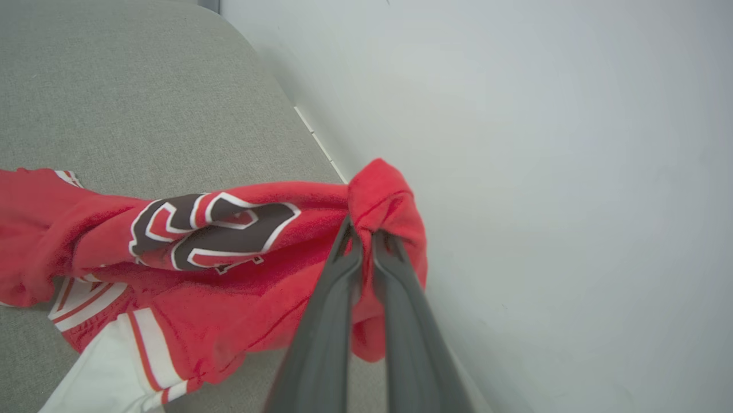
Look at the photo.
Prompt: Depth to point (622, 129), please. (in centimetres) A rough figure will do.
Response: 28 centimetres

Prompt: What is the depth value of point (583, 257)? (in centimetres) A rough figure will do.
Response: 35 centimetres

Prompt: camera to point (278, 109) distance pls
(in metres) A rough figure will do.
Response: 0.47 metres

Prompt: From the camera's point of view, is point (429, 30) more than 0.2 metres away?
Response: yes

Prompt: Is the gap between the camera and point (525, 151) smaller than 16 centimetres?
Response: no

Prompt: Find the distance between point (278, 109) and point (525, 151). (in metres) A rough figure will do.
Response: 0.38 metres

